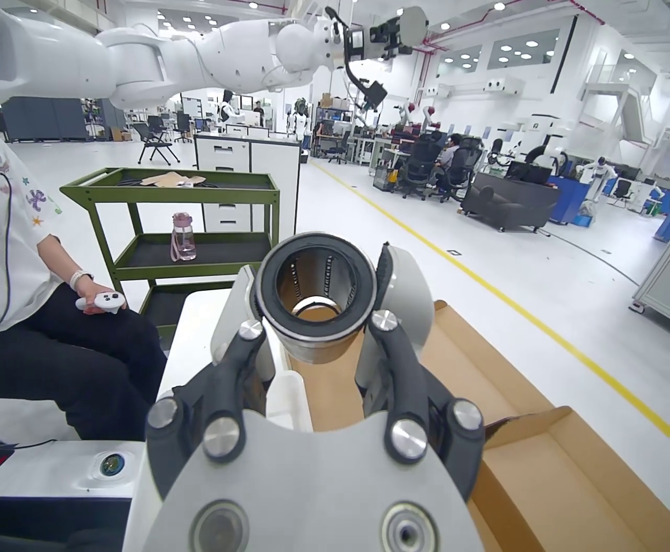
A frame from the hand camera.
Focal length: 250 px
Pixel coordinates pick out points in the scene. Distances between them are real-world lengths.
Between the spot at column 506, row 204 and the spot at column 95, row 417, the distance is 3.45 m.
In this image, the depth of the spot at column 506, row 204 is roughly 2.66 m.
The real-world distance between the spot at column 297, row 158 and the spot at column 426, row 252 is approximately 1.37 m.
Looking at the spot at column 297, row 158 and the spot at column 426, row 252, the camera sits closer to the spot at column 297, row 158.
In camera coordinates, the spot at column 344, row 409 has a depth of 0.42 m.
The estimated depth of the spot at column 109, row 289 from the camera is 0.66 m.
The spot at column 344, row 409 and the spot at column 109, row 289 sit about 0.69 m from each other.
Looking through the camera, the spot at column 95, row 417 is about 0.55 m away.
